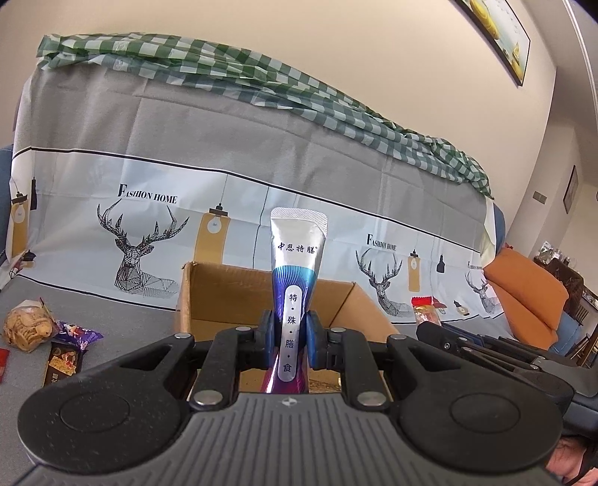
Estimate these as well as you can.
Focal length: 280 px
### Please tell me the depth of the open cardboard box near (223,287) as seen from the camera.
384 mm

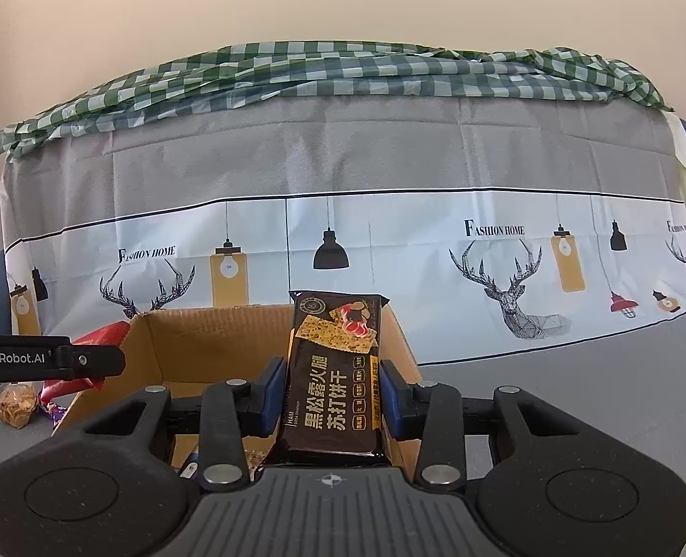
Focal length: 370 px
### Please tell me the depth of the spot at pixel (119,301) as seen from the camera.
558 mm

